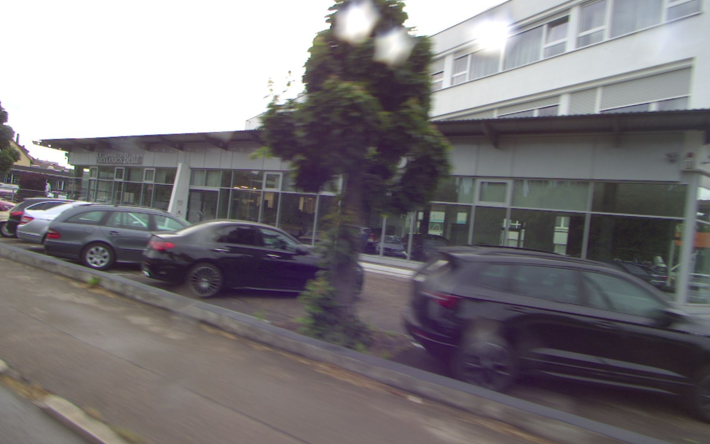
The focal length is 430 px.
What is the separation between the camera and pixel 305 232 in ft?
105

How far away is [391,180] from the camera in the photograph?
23.8ft

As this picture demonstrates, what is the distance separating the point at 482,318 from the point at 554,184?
36.0 feet

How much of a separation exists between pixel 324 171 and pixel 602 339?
425cm

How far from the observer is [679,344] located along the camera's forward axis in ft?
16.2

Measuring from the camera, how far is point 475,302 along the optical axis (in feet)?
16.3

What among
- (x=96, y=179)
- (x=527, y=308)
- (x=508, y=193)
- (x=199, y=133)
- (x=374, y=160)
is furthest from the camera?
(x=96, y=179)

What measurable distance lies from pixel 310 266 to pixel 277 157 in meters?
2.92

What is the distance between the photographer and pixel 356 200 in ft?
21.0

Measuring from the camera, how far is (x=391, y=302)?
390 inches

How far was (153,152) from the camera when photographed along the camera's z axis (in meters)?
26.3

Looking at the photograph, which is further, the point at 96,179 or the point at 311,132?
the point at 96,179

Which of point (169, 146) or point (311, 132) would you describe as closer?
point (311, 132)

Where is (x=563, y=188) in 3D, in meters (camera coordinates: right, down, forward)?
(6.66, -1.03, 14.20)

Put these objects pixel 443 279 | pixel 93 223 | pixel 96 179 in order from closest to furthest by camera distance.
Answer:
pixel 443 279 → pixel 93 223 → pixel 96 179

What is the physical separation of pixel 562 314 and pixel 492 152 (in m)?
11.0

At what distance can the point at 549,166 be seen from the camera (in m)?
14.1

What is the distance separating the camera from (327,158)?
18.7ft

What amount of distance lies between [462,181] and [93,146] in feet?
88.9

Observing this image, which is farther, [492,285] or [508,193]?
[508,193]

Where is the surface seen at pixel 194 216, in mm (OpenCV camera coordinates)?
(-9363, -291, 24906)

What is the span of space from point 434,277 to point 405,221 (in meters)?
1.53

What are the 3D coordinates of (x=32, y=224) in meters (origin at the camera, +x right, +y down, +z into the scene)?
(-8.40, 0.07, 10.92)
